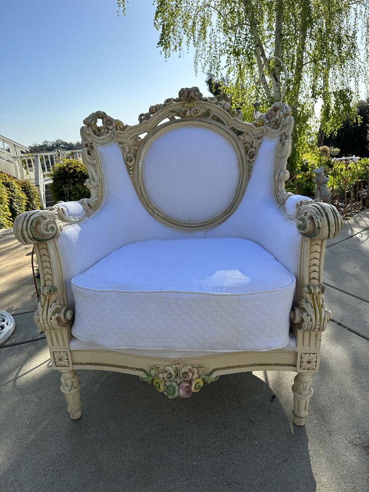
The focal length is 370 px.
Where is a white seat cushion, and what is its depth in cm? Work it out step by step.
Location: (186, 296)
Edge pixels: (74, 298), (293, 295)
Apparent span = √((293 - 74)² + (298 - 295)²) = 219 px
True span ≈ 60.3 cm
Depth = focal length × true span / apparent span = 370 × 60.3 / 219 = 101.9 cm
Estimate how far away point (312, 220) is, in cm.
97.0
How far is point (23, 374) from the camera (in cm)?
147.1
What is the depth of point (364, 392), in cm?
128.2
